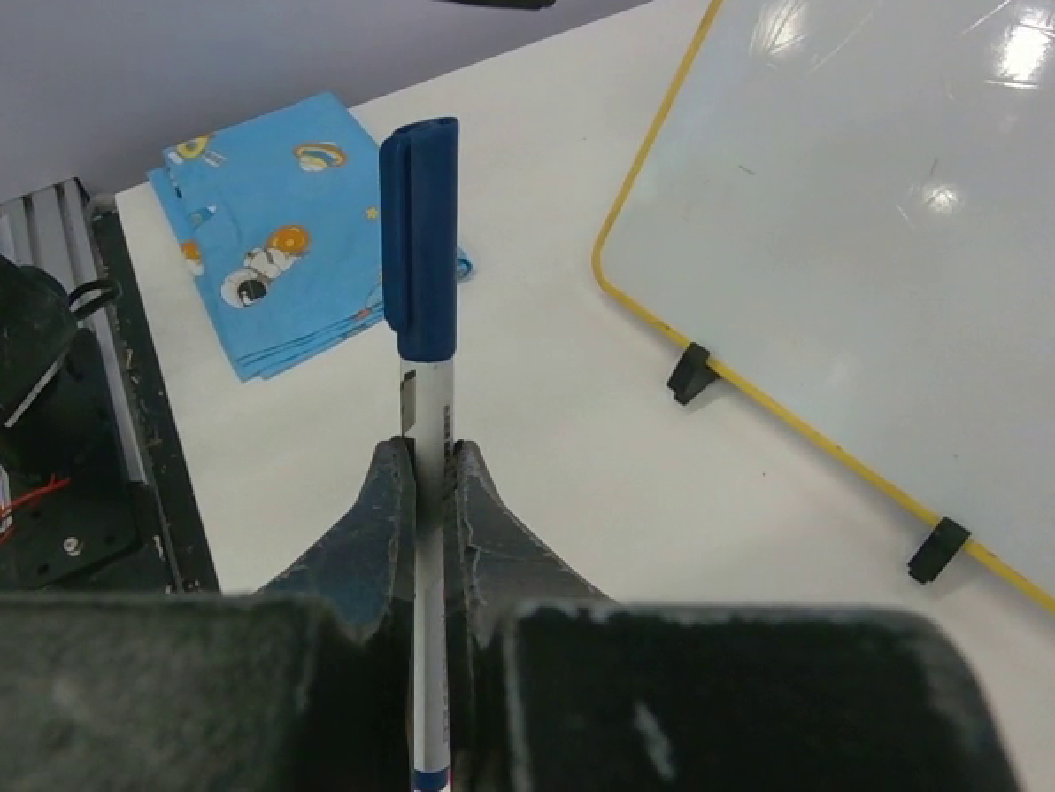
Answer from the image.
<question>Please compare the blue marker cap and the whiteboard and say which is nearer to the camera. Return JSON.</question>
<answer>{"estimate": "blue marker cap"}</answer>
<question>teleop here, will the blue marker cap fit between the pads at 0.03 m open? Return JSON.</question>
<answer>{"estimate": true}</answer>
<question>How long is the blue marker cap in actual size, in metres? Return JSON.</question>
<answer>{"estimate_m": 0.040}</answer>
<question>I'm wondering how far the blue marker cap located at (x=416, y=155) is from the whiteboard located at (x=901, y=220). (Unit: metres) Return JSON.</question>
<answer>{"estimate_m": 0.342}</answer>
